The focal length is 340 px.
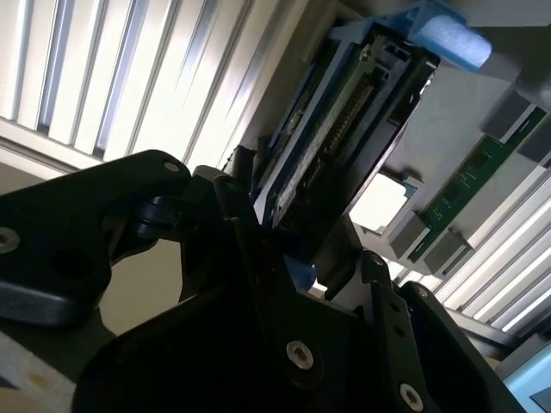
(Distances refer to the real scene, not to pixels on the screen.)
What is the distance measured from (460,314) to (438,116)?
0.706 ft

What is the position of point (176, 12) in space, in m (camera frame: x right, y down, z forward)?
(-0.061, -0.120, 0.211)

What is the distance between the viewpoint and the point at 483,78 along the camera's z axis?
217 millimetres

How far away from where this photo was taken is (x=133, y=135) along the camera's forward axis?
252mm

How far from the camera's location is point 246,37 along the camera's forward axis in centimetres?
21.7

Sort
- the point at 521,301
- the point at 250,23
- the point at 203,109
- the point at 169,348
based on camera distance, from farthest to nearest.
1. the point at 521,301
2. the point at 203,109
3. the point at 250,23
4. the point at 169,348

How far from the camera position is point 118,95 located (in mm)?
237

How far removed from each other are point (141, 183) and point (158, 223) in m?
0.012

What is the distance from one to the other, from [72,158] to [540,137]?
0.336 meters

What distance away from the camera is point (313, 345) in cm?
6.9

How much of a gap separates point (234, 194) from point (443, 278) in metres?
0.236

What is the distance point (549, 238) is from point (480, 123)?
0.140m

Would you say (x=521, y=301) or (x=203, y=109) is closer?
(x=203, y=109)

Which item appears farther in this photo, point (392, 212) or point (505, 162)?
point (392, 212)

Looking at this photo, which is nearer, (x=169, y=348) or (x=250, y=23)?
(x=169, y=348)

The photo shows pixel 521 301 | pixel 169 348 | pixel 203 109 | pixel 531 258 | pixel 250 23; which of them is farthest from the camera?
pixel 521 301

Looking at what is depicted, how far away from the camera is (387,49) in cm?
9.4

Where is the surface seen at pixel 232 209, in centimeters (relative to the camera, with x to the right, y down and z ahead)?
(-1.3, 0.1, 10.5)

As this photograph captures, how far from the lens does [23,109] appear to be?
0.244 meters

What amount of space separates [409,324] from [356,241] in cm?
4.3

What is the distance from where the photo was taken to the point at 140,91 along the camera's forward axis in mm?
236

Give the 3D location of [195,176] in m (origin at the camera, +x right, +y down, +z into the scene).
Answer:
(-0.027, -0.010, 0.116)

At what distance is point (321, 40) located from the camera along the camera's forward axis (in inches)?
7.49
